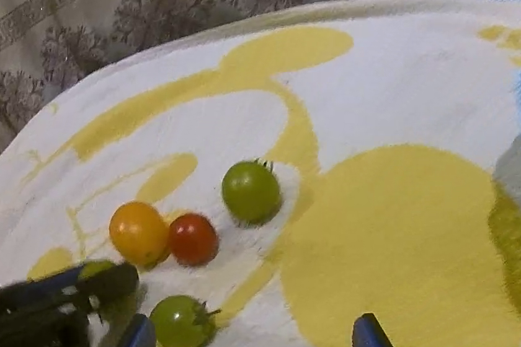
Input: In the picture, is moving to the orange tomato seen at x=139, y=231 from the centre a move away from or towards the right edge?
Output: Away from.
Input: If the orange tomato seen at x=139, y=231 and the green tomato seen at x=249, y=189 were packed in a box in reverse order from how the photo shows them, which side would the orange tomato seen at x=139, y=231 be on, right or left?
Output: Right.
